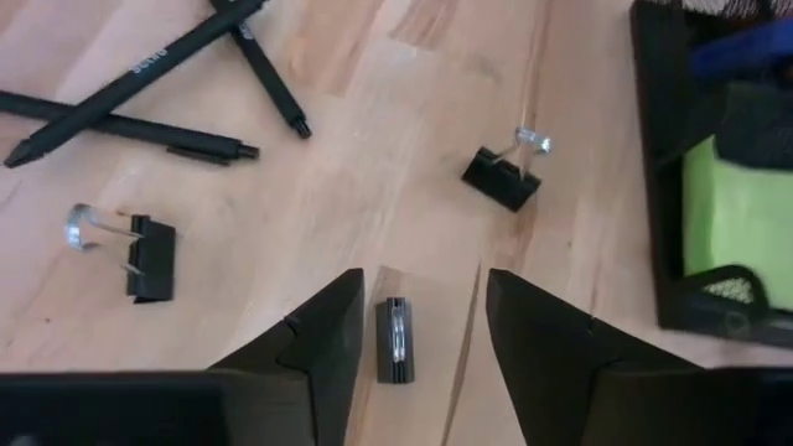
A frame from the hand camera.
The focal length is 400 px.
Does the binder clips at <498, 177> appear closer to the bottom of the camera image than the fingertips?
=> No
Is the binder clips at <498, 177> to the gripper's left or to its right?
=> Right
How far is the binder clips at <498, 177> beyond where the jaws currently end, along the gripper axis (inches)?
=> 3.4 in
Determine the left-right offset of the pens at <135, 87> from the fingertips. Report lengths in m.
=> Left by 0.130 m
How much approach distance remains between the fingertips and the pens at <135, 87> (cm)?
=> 9.7 cm
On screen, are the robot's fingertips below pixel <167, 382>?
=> No
